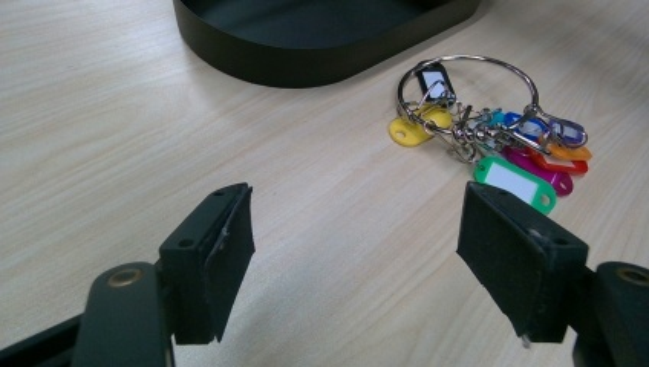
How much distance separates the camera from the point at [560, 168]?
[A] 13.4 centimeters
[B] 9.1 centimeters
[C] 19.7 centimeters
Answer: [C]
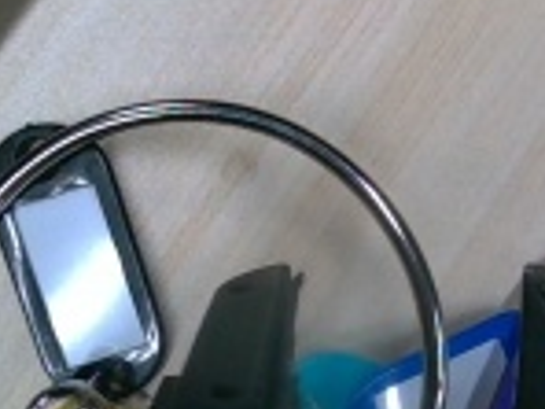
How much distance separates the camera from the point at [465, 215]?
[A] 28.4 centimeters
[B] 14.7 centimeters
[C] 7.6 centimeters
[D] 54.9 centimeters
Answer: [B]
